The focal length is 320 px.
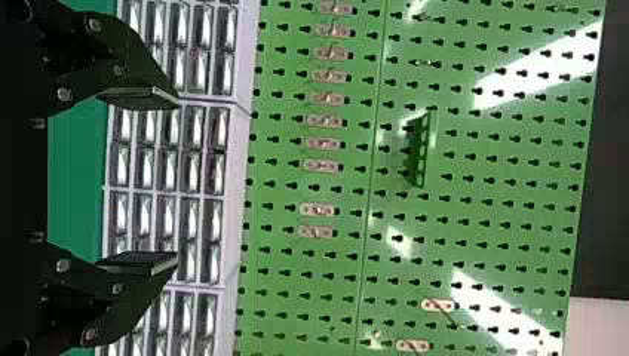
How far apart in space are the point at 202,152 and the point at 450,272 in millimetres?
599

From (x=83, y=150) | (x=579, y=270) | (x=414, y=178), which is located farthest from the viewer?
(x=579, y=270)

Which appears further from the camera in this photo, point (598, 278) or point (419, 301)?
point (598, 278)

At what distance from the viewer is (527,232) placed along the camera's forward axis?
2.412 ft

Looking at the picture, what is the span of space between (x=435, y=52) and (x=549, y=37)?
264 millimetres

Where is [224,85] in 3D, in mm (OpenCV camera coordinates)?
(-158, -166, 555)

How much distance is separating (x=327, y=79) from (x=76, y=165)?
19.59 inches

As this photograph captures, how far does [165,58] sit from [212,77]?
0.089 metres

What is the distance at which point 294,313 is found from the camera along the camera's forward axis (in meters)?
0.735

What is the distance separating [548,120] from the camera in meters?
0.726

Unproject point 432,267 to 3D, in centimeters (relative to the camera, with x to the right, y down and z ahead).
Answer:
(26.8, 20.0, 73.6)

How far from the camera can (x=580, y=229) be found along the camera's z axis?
823 mm

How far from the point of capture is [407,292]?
0.738 metres

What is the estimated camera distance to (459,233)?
73.3 centimetres

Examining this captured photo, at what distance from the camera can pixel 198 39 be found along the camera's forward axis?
55.5 cm

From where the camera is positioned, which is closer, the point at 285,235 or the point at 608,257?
the point at 285,235

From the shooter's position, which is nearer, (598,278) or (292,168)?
(292,168)

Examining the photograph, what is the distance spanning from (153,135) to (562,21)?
903 millimetres

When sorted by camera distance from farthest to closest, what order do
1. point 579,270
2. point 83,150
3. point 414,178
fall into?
point 579,270 > point 414,178 > point 83,150

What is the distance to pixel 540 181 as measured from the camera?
73.0cm

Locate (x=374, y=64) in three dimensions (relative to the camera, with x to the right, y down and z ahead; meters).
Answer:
(0.131, -0.260, 0.714)

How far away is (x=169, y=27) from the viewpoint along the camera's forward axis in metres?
0.553

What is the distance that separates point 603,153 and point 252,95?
89.0cm
